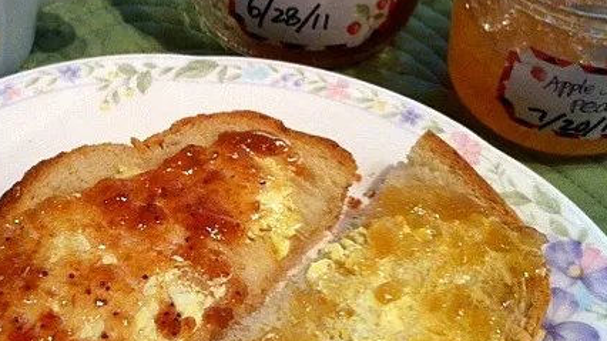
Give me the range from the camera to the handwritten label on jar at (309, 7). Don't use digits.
forty-two centimetres

